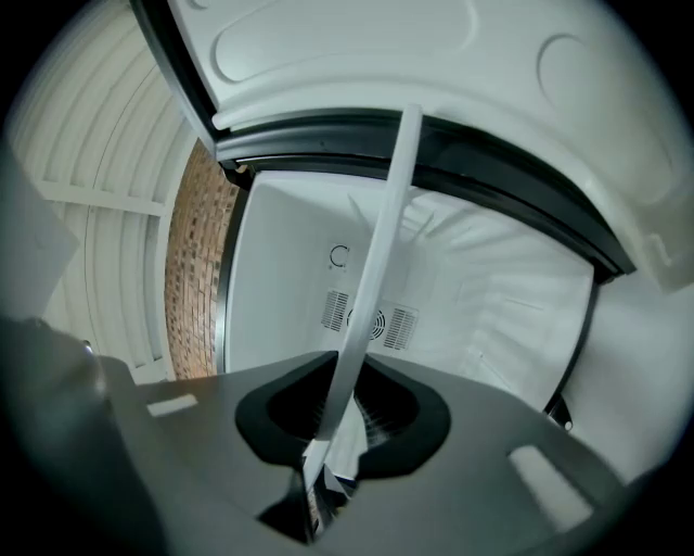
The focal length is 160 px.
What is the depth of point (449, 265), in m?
0.297
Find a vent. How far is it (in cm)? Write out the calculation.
Pixel: (336, 302)
Edge pixels: (330, 328), (338, 292)
Size in pixels = sqrt((338 - 330)**2 + (328 - 292)**2) = 37 px
True size ~ 8.4 cm
Distance from the camera = focal length * true size / size in pixels = 160 * 8.4 / 37 = 36.3 cm
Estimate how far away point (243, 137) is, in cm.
8.8
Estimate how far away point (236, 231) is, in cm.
15.9
